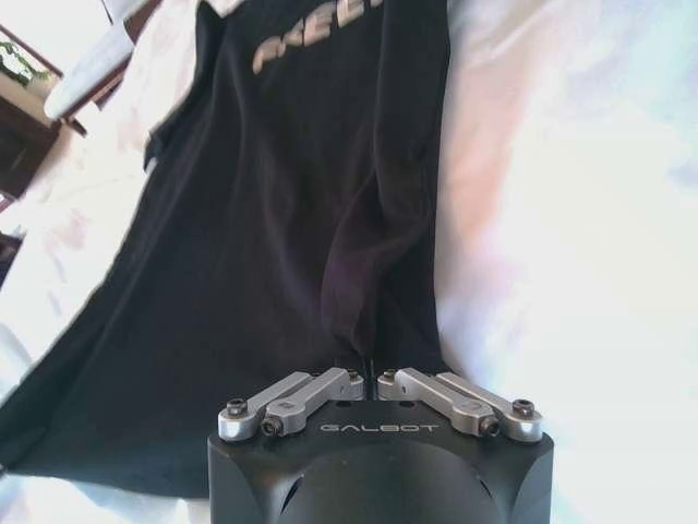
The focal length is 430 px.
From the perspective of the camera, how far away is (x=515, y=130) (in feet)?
0.832

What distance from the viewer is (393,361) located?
21.9cm

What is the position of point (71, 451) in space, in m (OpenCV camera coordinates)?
(-0.201, 0.137, 0.312)

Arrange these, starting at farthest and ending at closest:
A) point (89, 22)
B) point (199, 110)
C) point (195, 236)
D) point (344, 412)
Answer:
point (89, 22) > point (199, 110) > point (195, 236) > point (344, 412)

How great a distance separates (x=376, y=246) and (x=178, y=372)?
0.174 m

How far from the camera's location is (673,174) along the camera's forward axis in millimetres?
195

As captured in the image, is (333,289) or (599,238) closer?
(599,238)

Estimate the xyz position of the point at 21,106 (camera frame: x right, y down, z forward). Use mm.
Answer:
(-3198, -1579, 4194)

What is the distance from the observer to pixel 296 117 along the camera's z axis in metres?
0.390

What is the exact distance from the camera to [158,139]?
1.710 ft

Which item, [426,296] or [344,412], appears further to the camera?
[426,296]

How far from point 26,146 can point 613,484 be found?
529.5cm

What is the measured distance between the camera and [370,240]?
0.821 feet

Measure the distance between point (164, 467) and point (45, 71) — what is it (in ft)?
16.660

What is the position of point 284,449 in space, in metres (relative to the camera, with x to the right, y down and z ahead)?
(-0.016, 0.050, 0.116)

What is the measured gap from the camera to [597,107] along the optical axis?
0.230 metres

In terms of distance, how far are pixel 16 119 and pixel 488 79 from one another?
525.2 centimetres

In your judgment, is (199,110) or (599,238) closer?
(599,238)

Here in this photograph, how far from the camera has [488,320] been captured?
0.692ft

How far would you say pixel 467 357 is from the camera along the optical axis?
0.685 ft

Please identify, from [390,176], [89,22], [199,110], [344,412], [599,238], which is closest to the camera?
[344,412]

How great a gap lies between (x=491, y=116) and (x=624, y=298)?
0.465ft

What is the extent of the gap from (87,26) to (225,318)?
14.141ft
